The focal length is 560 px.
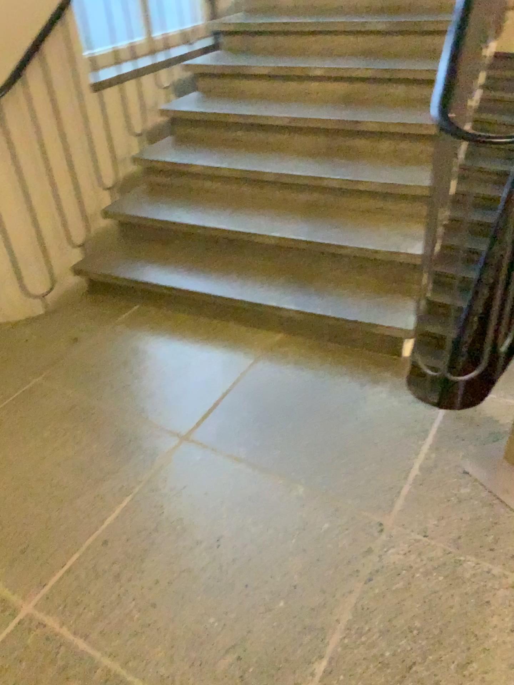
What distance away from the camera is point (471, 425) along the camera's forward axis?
1882 mm

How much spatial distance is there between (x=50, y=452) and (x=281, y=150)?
184 cm

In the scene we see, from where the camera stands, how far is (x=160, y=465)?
5.97ft

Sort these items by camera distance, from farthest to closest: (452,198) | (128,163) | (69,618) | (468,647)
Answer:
1. (128,163)
2. (452,198)
3. (69,618)
4. (468,647)

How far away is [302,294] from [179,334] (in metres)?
0.55

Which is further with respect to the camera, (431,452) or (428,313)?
(428,313)

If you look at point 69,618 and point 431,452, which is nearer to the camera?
point 69,618

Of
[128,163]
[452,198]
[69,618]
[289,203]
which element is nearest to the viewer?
[69,618]

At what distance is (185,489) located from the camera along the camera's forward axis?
5.69 ft

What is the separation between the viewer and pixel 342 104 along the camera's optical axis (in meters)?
2.91

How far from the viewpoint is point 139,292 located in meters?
2.69

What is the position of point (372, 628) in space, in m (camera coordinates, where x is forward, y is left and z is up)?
(1.36, -0.28, -0.71)

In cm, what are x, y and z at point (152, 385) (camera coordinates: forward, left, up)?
(216, 39, -19)

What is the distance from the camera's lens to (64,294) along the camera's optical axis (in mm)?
2807

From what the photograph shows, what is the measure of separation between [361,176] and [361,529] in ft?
5.50

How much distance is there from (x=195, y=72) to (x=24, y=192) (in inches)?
55.8

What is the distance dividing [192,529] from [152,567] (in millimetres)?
151

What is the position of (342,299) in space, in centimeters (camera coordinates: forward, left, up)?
(231, -35, 14)

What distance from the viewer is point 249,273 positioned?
2.50 meters

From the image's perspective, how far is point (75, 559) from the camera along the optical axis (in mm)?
1560

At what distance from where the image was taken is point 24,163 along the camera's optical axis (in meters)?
2.66

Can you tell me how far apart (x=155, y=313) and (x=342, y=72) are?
1632 millimetres

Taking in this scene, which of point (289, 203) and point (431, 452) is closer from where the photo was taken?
point (431, 452)
